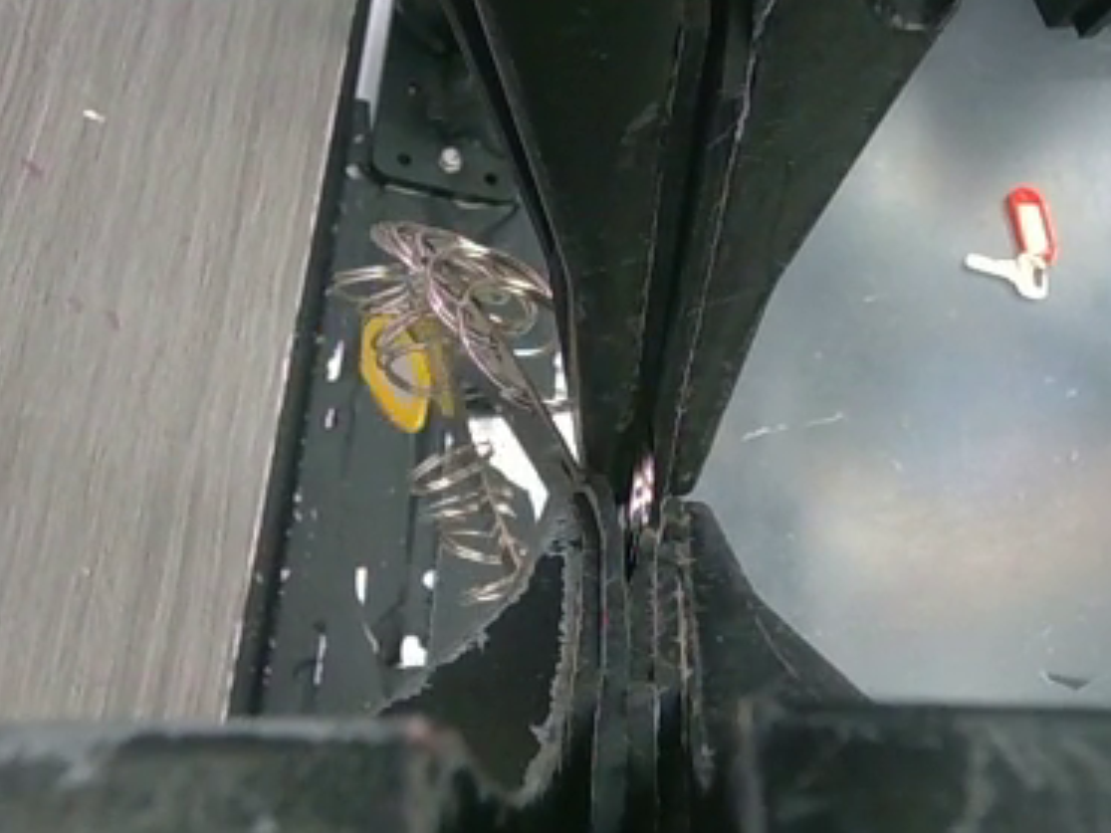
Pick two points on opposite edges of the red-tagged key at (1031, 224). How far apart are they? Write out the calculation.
True size ≈ 4.4 cm
Edges: (1022, 188), (1040, 260)
Apparent size = √((1040 - 1022)² + (260 - 188)²) = 74 px
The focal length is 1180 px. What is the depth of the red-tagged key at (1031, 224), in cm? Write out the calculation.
Distance from the camera = focal length · true size / apparent size = 1180 · 4.4 / 74 = 70.2 cm
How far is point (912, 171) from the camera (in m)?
0.655
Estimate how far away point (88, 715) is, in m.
0.412
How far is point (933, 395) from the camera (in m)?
0.605
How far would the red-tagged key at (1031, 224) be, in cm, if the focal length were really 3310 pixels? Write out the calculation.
Distance from the camera = focal length · true size / apparent size = 3310 · 4.4 / 74 = 196.8 cm
